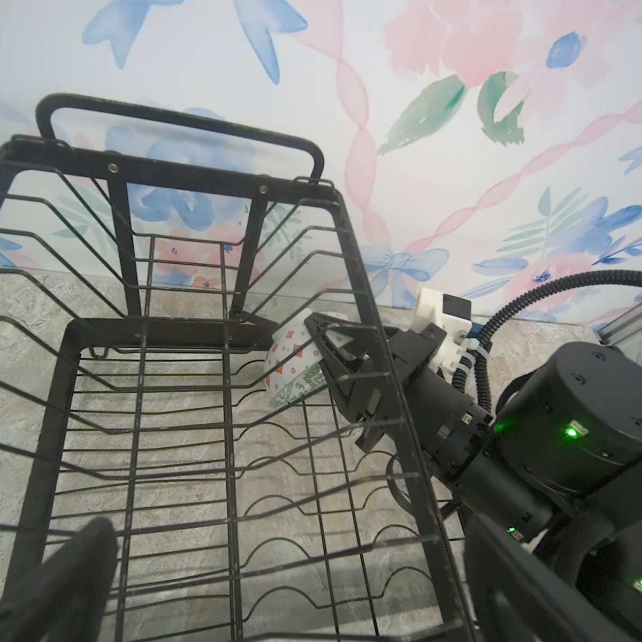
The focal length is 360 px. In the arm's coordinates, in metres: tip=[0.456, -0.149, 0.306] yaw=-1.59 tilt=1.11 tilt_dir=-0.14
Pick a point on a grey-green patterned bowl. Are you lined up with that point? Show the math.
Grey-green patterned bowl: pixel (292, 367)
Going straight down, the gripper lands at: (205, 590)
Error right in the image: about 0.044 m
Error up in the image: about 0.143 m
Image right, in the arm's axes = (cos(yaw), sin(yaw)) = (cos(-1.59), sin(-1.59)) = (-0.019, -1.000)
Image up, in the arm's axes = (-sin(yaw), cos(yaw)) = (1.000, -0.019)
Move = error right * image right + error up * image up = 0.044 * (-0.019, -1.000) + 0.143 * (1.000, -0.019) = (0.142, -0.047) m
Goal = tip + move = (0.456, -0.149) + (0.142, -0.047) = (0.598, -0.196) m
Length of the move = sqrt(0.142^2 + (-0.047)^2) = 0.150 m
Lined up (within 0.02 m)? 0.150 >= 0.02, so no
